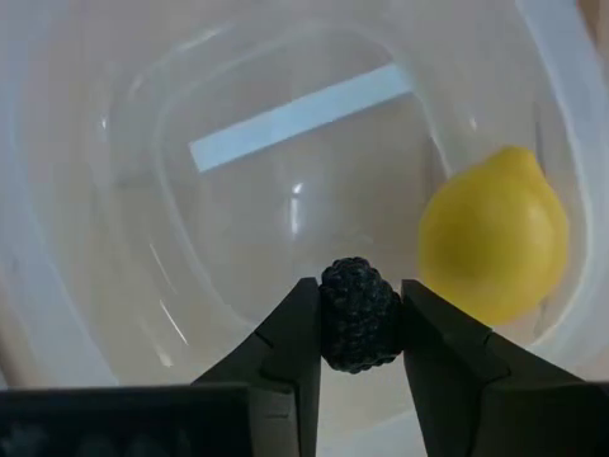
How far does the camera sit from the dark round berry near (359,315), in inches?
3.7 inches.
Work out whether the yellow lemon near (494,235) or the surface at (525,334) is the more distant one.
The surface at (525,334).
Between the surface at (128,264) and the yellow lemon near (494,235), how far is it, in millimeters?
139 millimeters.
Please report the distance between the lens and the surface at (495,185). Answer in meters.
0.113 meters.
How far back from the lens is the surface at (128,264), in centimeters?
17.2 centimeters.
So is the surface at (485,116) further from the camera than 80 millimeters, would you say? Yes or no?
Yes.
